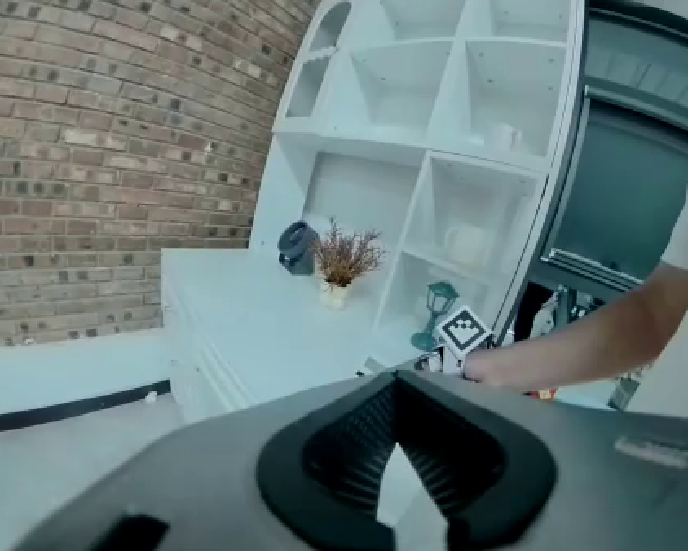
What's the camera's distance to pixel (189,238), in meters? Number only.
1.010
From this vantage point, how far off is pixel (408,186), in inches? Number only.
33.8
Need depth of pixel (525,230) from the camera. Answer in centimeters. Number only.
41.2
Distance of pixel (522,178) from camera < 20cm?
nope
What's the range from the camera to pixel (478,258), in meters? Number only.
0.539
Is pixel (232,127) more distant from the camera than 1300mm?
nope
